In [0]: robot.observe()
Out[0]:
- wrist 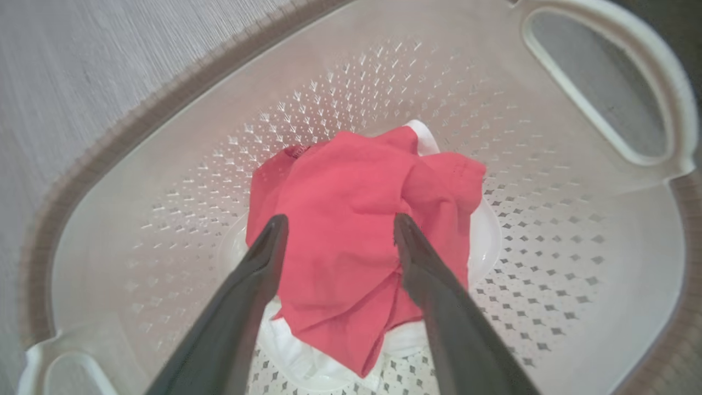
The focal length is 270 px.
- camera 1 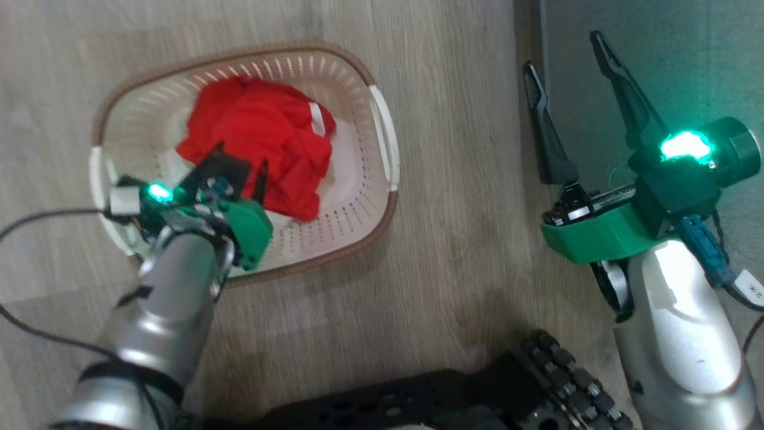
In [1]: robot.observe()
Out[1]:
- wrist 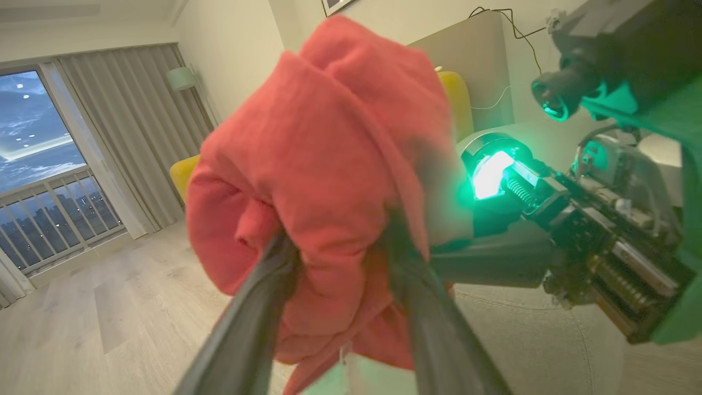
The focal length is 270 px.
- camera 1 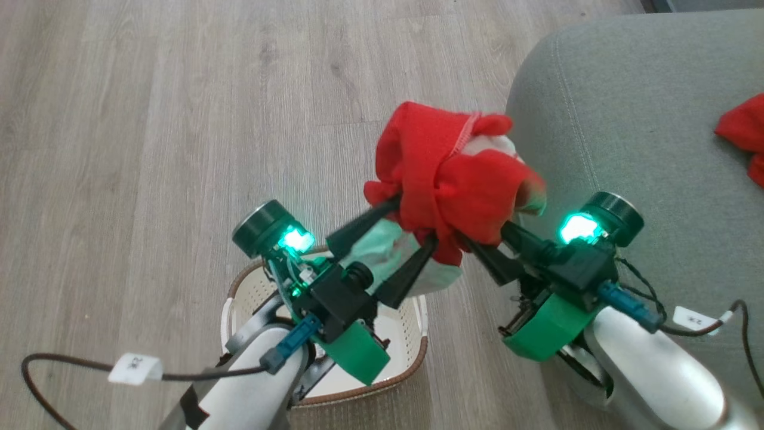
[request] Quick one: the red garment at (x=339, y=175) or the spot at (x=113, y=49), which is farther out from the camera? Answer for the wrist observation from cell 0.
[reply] As for the spot at (x=113, y=49) and the red garment at (x=339, y=175), the farther away is the spot at (x=113, y=49).
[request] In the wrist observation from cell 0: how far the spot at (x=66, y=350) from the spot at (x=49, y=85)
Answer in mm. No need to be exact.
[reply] The spot at (x=66, y=350) and the spot at (x=49, y=85) sit about 345 mm from each other.
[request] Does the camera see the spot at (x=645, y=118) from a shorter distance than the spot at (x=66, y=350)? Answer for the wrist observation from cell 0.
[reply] no
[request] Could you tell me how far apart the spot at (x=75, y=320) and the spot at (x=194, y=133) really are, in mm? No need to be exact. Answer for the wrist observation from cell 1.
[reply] Between the spot at (x=75, y=320) and the spot at (x=194, y=133), the distance is 2503 mm.
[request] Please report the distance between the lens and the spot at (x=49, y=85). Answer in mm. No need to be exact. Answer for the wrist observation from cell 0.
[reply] Judging by eye, the spot at (x=49, y=85) is 298 mm from the camera.
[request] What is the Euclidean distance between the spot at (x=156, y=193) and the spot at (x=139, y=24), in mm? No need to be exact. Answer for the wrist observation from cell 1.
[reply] The distance of the spot at (x=156, y=193) from the spot at (x=139, y=24) is about 2001 mm.
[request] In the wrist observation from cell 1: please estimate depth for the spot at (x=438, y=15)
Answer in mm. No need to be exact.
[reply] The camera sees the spot at (x=438, y=15) at a depth of 1730 mm.
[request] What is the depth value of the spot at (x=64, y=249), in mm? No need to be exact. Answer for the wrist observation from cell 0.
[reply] From where the picture was taken, the spot at (x=64, y=249) is about 121 mm away.
